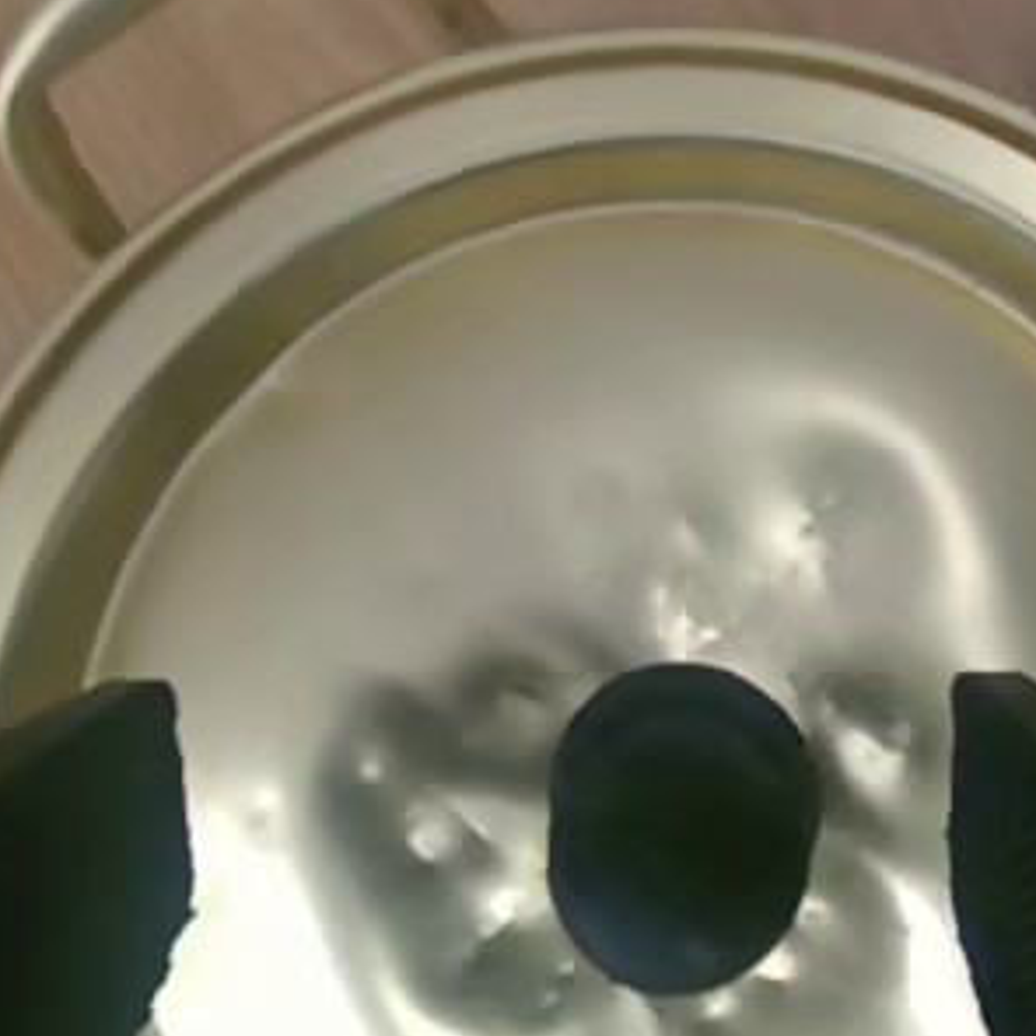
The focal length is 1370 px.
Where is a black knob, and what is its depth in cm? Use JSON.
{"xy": [677, 817], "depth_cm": 12.3}
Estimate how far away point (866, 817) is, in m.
0.146
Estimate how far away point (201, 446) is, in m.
0.155
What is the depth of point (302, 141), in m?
0.153
